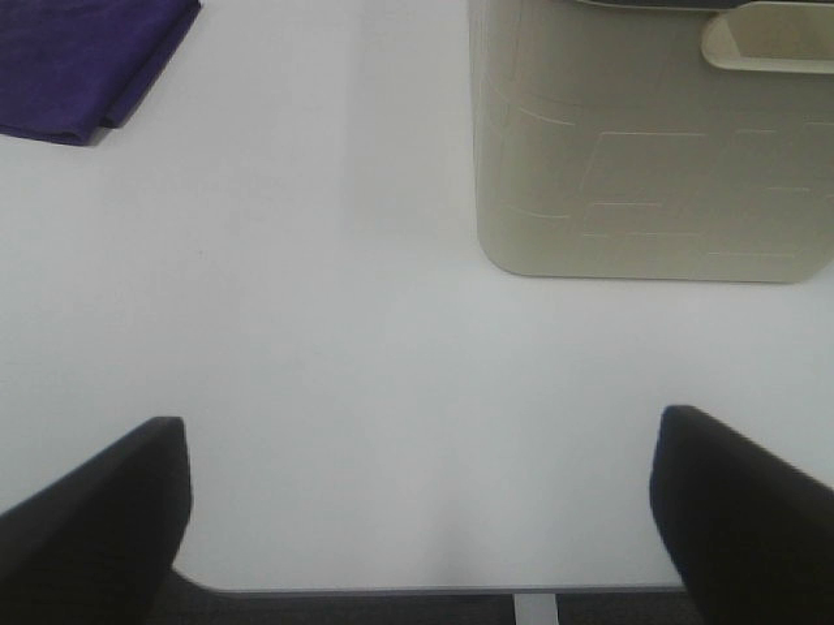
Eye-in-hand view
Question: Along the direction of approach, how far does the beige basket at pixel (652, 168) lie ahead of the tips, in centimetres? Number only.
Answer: 20.9

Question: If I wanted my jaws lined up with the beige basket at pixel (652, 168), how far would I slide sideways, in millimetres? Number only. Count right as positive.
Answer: 116

